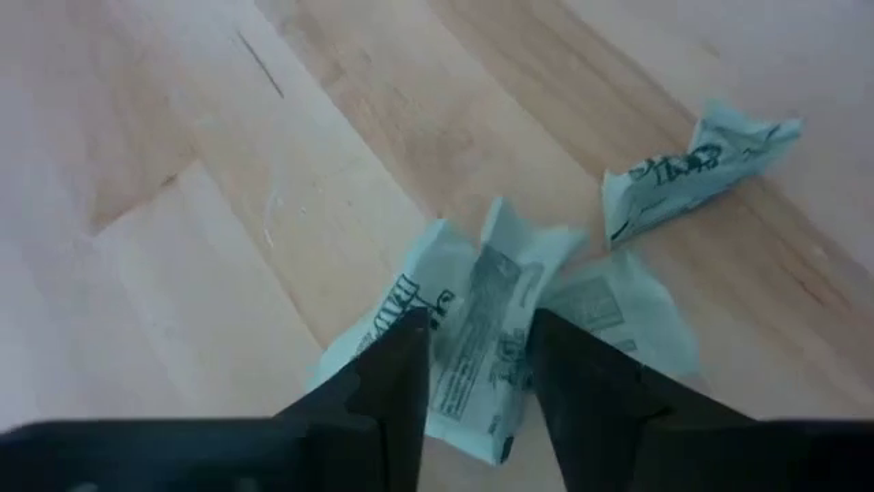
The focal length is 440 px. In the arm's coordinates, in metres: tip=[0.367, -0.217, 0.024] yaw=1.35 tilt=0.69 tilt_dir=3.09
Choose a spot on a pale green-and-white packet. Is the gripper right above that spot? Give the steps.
Pale green-and-white packet: pixel (735, 144)
Going straight down, the gripper lands at: (481, 327)
Error right in the image ≈ 0.064 m
Error up in the image ≈ 0.042 m
Image right, in the arm's axes = (cos(yaw), sin(yaw)) = (cos(1.35), sin(1.35)) = (0.219, 0.976)
Image up, in the arm's axes = (-sin(yaw), cos(yaw)) = (-0.976, 0.219)
Move = error right × image right + error up × image up = 0.064 × (0.219, 0.976) + 0.042 × (-0.976, 0.219) = (-0.027, 0.072) m
Goal = tip + move = (0.367, -0.217) + (-0.027, 0.072) = (0.340, -0.145) m
Length of the move = √((-0.027)² + 0.072²) = 0.077 m
Lined up (within 0.02 m)? 0.077 ≥ 0.02, so no
